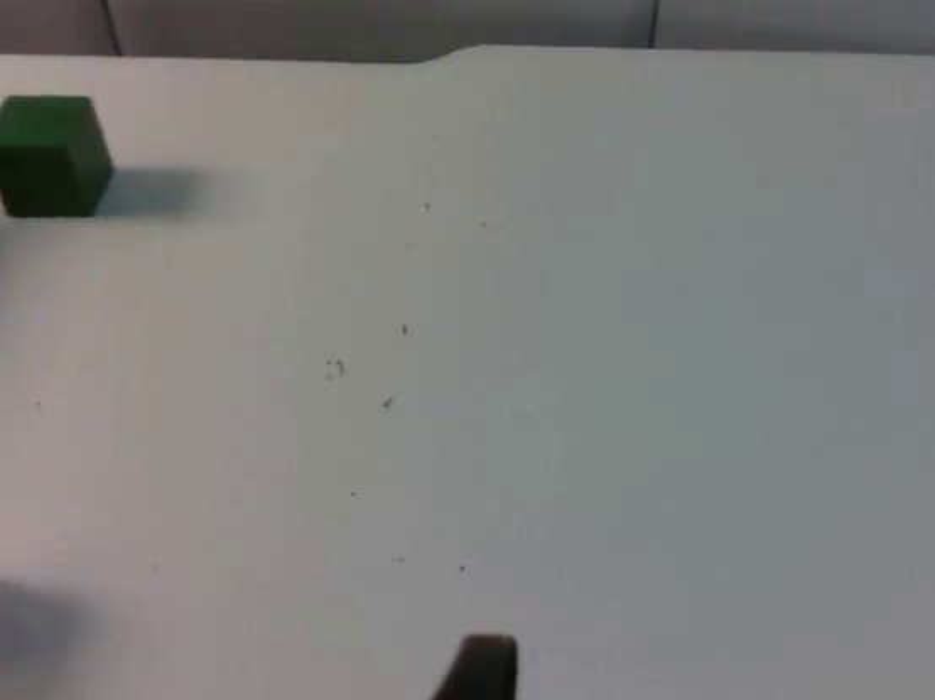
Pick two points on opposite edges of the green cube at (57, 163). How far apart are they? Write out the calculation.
True size ≈ 7.0 cm
Edge pixels: (57, 95), (57, 216)
Size in the image = 216 - 95 = 121 px
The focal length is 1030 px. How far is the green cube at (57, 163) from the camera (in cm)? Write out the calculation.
Depth = focal length · true size / size in the image = 1030 · 7.0 / 121 = 59.6 cm
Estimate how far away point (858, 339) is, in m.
0.56
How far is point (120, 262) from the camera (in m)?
0.58
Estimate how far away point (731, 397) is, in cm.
52.4
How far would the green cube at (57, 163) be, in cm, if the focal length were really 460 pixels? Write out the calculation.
Depth = focal length · true size / size in the image = 460 · 7.0 / 121 = 26.6 cm
